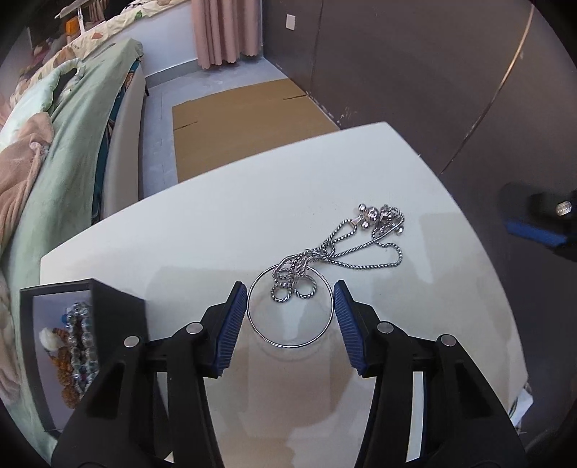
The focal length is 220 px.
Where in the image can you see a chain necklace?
(346,248)

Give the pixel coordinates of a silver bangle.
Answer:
[289,346]

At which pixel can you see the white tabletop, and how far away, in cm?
(216, 230), 16.0 cm

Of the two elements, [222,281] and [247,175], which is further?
[247,175]

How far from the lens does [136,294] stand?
134 millimetres

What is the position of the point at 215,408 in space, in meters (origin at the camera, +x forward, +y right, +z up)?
(0.105, -0.048, -0.116)

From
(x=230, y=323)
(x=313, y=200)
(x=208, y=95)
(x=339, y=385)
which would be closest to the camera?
(x=230, y=323)

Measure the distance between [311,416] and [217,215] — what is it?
0.161 m

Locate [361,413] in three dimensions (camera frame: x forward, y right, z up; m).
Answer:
(0.106, 0.049, -0.123)

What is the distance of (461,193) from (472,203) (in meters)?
0.043

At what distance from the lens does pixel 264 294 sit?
0.142 meters

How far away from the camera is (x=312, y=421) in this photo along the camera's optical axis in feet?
0.344

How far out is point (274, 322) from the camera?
0.442 ft

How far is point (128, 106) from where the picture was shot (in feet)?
1.972

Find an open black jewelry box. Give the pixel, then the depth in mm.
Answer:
(108, 306), 87 mm

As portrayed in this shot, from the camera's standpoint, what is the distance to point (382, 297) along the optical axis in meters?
0.143

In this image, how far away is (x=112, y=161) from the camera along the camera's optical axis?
1.400 ft

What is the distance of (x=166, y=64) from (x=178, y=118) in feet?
2.131

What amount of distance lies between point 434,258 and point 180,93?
4.697 feet

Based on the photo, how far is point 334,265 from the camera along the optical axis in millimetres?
153

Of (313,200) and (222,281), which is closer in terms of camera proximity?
(222,281)
